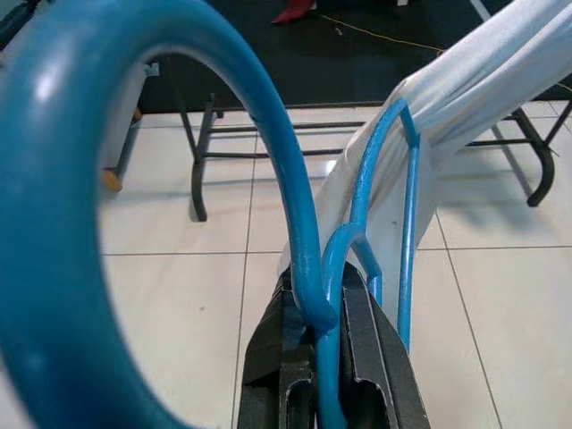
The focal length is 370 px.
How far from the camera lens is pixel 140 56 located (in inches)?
2.06

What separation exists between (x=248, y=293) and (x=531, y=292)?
65.0 centimetres

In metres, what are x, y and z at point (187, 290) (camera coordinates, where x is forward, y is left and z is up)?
(0.866, 0.247, -0.184)

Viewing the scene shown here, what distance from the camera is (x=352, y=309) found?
3.01 inches

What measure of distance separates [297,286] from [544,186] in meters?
1.10

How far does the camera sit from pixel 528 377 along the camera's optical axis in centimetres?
73.3

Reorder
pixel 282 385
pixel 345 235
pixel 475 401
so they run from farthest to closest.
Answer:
pixel 475 401 → pixel 345 235 → pixel 282 385

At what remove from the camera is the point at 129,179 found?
42.30 inches

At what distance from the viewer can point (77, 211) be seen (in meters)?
0.05

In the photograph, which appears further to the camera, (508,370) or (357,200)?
(508,370)

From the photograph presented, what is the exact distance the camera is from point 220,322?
82.2 centimetres

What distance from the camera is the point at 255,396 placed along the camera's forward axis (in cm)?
6.5

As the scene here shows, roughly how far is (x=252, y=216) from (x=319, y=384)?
914 mm

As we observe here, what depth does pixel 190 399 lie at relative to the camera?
0.74 m

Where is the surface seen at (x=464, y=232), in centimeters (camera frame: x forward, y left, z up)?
(92.6, -44.4, -4.9)

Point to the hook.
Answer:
(49, 197)

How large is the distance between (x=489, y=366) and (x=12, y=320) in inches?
34.90
